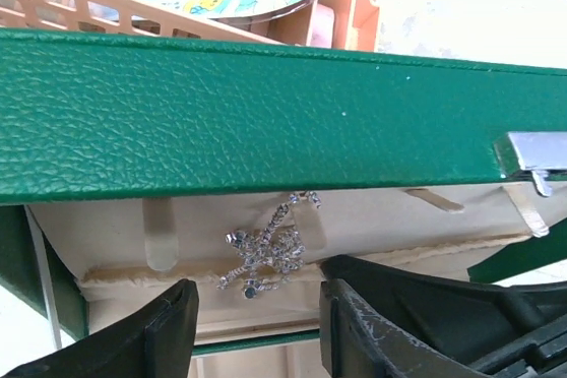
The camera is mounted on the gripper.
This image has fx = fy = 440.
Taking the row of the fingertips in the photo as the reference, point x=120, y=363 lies below it.
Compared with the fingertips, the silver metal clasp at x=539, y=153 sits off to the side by 0.055 m to the right.
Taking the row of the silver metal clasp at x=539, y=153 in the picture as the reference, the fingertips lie below it.
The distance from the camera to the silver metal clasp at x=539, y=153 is 0.082 m.
